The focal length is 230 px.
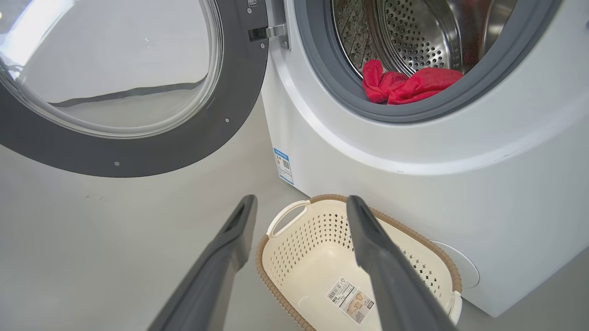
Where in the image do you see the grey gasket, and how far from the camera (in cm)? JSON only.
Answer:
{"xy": [335, 81], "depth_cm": 39.8}

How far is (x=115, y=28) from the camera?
1.000 ft

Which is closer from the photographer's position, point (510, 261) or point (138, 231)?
point (510, 261)

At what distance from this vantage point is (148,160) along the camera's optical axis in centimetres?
40.7

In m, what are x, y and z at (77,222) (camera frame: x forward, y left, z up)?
(0.718, 0.707, -0.130)

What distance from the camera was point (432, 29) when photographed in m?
0.540

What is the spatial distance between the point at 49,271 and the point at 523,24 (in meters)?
1.029

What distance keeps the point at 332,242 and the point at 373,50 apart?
560 millimetres

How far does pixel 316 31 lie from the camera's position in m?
0.390

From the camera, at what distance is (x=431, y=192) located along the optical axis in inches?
13.47

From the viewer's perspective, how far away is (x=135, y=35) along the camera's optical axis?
0.319 meters

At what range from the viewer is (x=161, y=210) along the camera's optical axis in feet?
2.367

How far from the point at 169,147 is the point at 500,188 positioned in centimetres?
50.8

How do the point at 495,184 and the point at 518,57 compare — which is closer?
the point at 518,57

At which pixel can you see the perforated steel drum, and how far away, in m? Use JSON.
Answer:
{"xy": [413, 36], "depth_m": 0.581}

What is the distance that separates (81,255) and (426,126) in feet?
2.896

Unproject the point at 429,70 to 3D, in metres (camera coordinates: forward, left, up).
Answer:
(0.355, -0.219, 0.181)

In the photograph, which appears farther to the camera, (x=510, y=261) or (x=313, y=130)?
(x=313, y=130)

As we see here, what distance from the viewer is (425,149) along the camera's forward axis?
0.332 m
